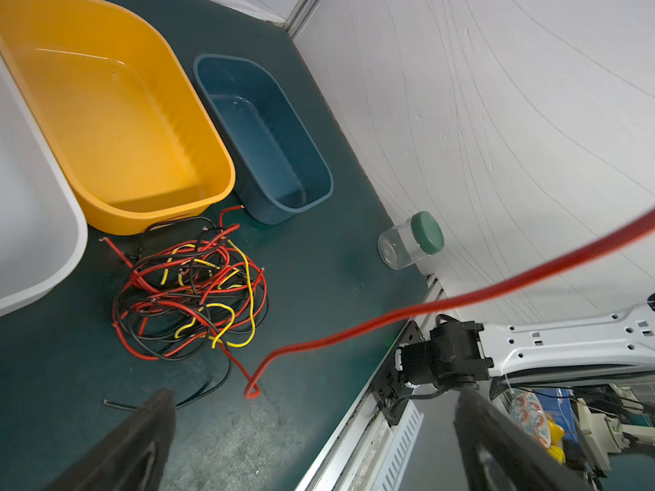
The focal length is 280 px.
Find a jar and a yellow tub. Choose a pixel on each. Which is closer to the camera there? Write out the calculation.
Jar: pixel (410, 240), depth ≈ 55.6 cm
Yellow tub: pixel (105, 87), depth ≈ 34.5 cm
Compare the depths: 34.5 < 55.6
Closer to the camera: yellow tub
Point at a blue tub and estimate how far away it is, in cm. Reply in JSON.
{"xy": [283, 184], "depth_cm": 48.9}
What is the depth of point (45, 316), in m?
0.237
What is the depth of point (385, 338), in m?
0.518
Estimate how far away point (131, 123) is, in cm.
34.9
